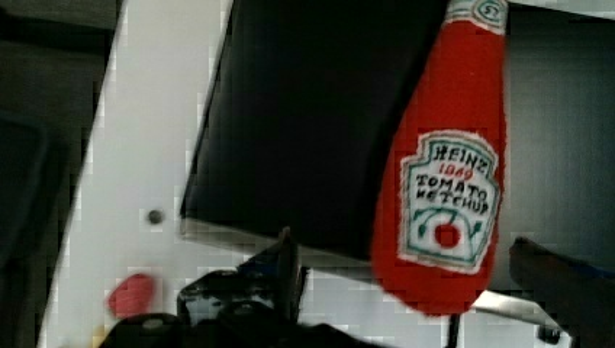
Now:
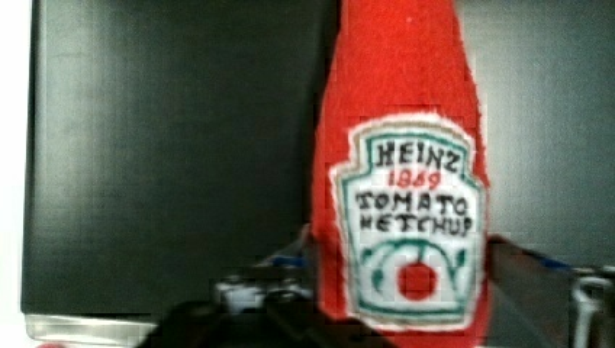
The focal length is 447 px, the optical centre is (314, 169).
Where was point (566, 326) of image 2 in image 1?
on the gripper
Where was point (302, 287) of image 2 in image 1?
on the gripper
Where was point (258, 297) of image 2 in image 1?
on the gripper
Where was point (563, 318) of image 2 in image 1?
on the gripper
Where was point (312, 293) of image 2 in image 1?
on the gripper
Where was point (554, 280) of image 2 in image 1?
on the gripper
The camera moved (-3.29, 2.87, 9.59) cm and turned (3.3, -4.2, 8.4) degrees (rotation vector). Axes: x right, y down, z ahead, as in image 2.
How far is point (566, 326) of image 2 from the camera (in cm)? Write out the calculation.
Match in image 1: it moves with the camera, so can't triangulate
Depth ~ 10.8 cm
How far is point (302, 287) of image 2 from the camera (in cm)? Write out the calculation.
Match in image 1: it moves with the camera, so can't triangulate
Depth ~ 11.2 cm
